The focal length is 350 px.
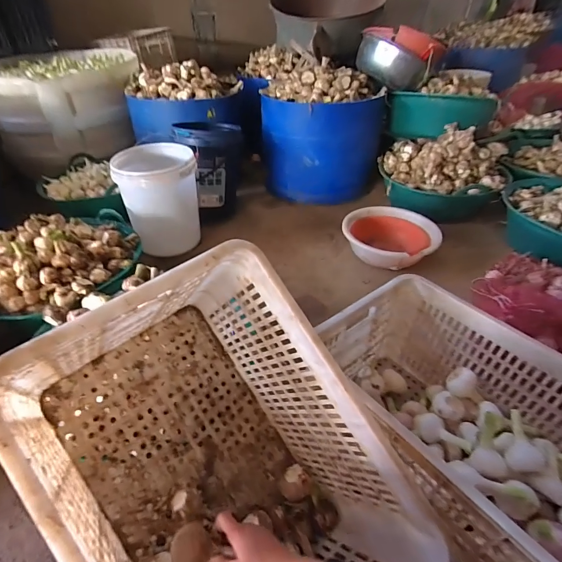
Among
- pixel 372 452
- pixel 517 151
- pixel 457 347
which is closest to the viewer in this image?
pixel 372 452

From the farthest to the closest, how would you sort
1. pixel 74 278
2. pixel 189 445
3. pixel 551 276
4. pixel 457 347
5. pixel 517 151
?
1. pixel 517 151
2. pixel 551 276
3. pixel 74 278
4. pixel 457 347
5. pixel 189 445

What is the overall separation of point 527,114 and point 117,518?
253.4cm

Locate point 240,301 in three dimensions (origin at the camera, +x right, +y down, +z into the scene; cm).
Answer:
(-6.9, 3.4, 57.0)

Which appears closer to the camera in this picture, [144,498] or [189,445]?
[144,498]

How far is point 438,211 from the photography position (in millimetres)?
1519

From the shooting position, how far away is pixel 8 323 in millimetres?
870

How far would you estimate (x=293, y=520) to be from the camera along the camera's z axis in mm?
635

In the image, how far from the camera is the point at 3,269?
0.907 metres

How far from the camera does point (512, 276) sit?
118.5 cm

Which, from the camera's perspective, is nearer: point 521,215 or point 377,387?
point 377,387

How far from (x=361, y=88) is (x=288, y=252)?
33.76 inches

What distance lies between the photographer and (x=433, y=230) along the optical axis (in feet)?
4.343

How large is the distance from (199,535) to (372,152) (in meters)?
1.542

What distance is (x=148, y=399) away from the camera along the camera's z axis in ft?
2.001

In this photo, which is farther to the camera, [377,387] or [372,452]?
[377,387]

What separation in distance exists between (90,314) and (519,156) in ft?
6.649

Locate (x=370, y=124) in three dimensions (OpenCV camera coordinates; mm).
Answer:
(366, -662, 1513)

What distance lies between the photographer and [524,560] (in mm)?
463

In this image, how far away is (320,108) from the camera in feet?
4.760

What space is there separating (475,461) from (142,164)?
4.377 feet

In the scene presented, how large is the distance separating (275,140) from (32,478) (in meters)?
1.637

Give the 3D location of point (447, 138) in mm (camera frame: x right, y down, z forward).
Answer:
(667, -580, 1492)
